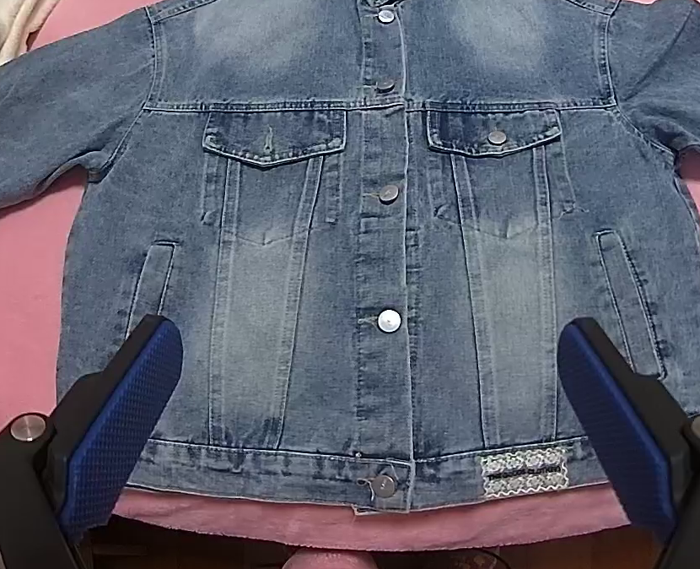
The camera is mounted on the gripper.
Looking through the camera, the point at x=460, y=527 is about 397 millimeters away.
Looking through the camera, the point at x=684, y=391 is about 390 millimeters away.
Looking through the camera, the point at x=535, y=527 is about 394 millimeters away.
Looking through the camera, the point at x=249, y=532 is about 416 millimeters away.
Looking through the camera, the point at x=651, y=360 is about 407 millimeters away.
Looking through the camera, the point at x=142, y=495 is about 412 millimeters away.
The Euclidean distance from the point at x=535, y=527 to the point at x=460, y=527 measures 65 millimeters.
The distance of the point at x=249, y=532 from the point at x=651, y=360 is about 381 millimeters.
